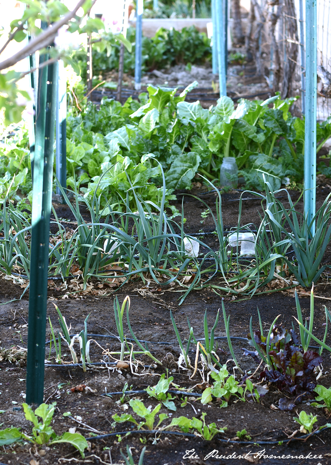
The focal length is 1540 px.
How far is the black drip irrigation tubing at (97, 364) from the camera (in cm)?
487.2
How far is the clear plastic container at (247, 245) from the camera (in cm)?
547.7
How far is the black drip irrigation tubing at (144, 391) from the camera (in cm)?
478.4
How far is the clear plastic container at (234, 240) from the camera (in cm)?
552.1
